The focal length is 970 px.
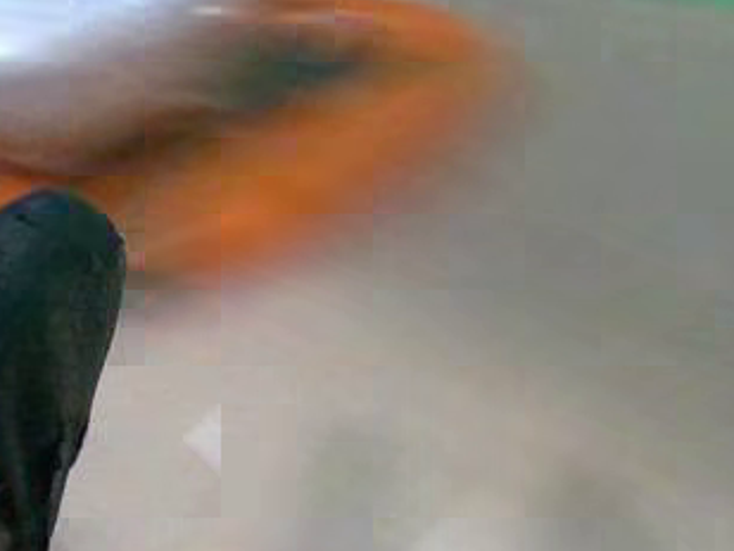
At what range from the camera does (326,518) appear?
0.226 metres

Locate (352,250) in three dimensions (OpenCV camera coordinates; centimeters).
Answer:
(-0.4, -0.8, 30.1)

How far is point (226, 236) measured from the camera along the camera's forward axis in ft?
0.998

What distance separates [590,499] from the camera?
8.64 inches

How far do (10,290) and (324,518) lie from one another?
162 millimetres

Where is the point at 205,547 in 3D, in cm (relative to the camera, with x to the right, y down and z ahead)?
(-3.6, 6.1, 22.6)

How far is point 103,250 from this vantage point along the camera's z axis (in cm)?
9.3

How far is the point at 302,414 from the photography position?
25.1cm

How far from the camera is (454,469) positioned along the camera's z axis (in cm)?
23.1

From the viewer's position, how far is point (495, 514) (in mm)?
221

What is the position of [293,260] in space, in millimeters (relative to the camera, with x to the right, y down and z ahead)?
(-23, -5, 300)

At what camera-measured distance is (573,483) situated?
223 millimetres

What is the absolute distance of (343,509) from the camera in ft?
0.746
